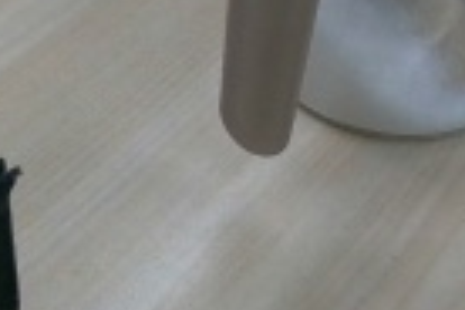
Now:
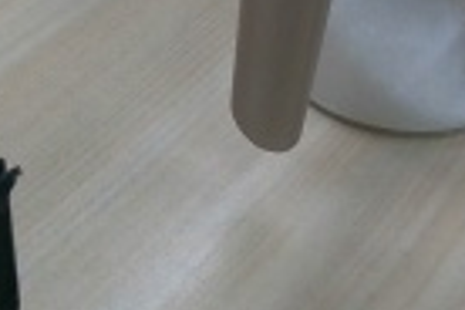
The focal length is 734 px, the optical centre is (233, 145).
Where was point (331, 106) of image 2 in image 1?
[322, 109]
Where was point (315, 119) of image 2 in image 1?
[305, 123]
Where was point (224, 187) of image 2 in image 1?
[214, 190]
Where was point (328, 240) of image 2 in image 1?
[318, 244]
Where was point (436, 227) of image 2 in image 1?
[427, 230]
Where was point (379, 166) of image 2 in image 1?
[370, 169]
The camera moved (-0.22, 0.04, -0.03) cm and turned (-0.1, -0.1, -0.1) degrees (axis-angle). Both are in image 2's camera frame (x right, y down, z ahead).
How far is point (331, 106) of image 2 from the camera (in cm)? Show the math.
In image 1: (322, 109)
Lens distortion: small
Without the rotation = (322, 109) rotated by (0.1, 0.1, 0.1) degrees = (323, 108)
Disparity in x = 323 - 331 = -8 px, too small to triangulate
Depth by eye: about 19.2 cm
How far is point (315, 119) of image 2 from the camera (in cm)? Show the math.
In image 1: (305, 123)
Lens distortion: small
Without the rotation = (305, 123) rotated by (0.1, 0.1, 0.1) degrees = (306, 122)
Disparity in x = 306 - 315 = -9 px, too small to triangulate
Depth by eye: about 19.7 cm
